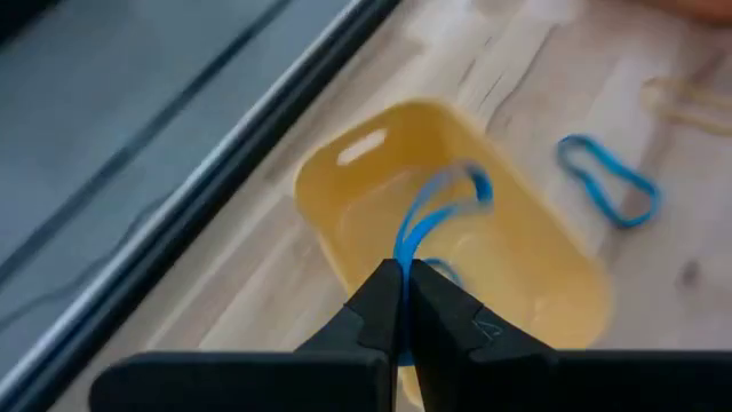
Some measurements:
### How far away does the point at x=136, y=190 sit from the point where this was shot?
about 130 cm

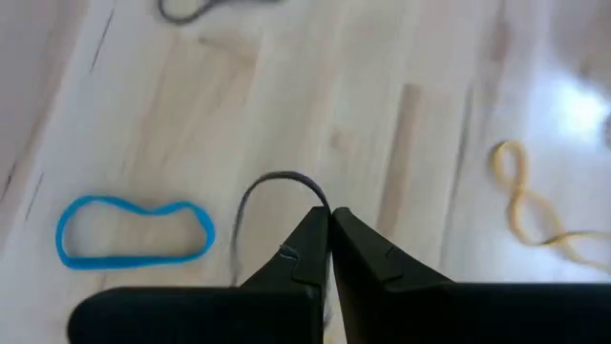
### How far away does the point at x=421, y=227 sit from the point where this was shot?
about 18 cm

